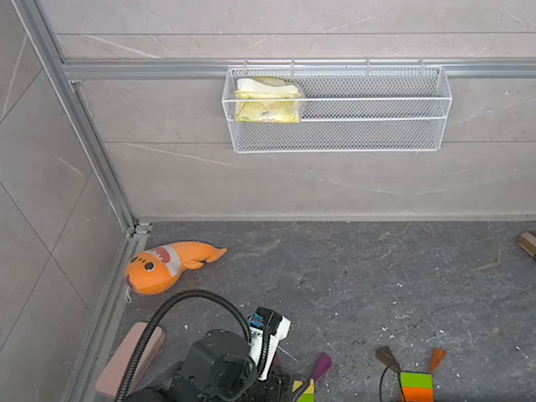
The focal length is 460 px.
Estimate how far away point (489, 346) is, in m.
0.993
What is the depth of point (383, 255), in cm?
116.2
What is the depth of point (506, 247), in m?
1.169
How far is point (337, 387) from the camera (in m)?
0.936
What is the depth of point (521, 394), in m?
0.930
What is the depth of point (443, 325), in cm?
102.8
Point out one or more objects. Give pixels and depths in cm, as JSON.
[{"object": "orange brown wedge block", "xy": [439, 355], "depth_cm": 95.2}]
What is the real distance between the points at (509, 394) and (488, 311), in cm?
19.6
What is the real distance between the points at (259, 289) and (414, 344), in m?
0.377
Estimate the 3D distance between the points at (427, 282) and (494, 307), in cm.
16.0
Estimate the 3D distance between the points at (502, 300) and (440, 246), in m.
0.200
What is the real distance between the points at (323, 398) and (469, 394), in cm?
29.6
